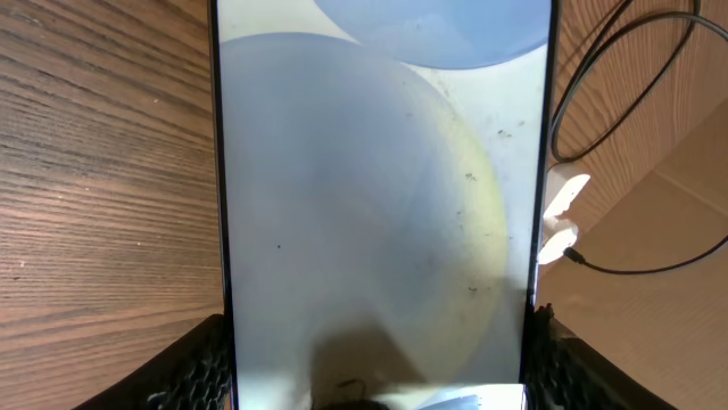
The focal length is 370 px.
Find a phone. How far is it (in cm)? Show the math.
Location: (382, 96)
Opposite edges: (220, 205), (540, 205)
Apparent size = 540 − 220 = 320 px
True size ≈ 7.1 cm
Distance from the camera = focal length × true size / apparent size = 370 × 7.1 / 320 = 8.2 cm
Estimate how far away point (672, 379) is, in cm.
61.4
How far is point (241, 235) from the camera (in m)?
0.08
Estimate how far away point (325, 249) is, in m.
0.08
